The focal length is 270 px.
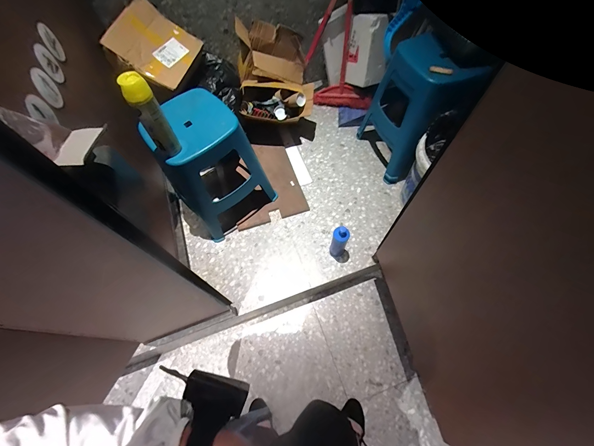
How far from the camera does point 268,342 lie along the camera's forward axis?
3.636 ft

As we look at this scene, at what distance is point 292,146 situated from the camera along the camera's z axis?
136.5 centimetres

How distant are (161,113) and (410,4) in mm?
1022

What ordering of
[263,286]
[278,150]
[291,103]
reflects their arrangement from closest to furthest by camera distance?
[263,286]
[291,103]
[278,150]

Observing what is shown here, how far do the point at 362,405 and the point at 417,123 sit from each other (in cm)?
107.5

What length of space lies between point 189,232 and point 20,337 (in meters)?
0.673

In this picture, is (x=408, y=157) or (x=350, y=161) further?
(x=350, y=161)

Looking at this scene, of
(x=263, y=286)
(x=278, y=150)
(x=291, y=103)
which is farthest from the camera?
(x=278, y=150)

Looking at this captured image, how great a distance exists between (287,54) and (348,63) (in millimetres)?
303

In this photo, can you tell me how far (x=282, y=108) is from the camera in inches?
46.91

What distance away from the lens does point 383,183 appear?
4.154 feet

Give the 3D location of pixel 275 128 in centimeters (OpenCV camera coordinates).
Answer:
(-10.9, -47.5, 135.1)

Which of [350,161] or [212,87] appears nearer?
[212,87]

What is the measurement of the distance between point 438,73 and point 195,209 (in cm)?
98.8

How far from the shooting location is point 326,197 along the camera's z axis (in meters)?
1.256

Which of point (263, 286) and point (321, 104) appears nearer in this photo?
point (263, 286)

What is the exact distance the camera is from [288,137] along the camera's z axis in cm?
138.0

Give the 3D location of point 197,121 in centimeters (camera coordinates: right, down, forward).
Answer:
(-33.1, -33.6, 89.3)

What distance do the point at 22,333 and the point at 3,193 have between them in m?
0.382

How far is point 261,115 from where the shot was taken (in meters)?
1.270

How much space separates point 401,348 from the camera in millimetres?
1088

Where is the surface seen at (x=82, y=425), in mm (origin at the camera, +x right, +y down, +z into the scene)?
(-197, 185, 246)

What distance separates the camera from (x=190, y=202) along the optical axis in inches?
39.96
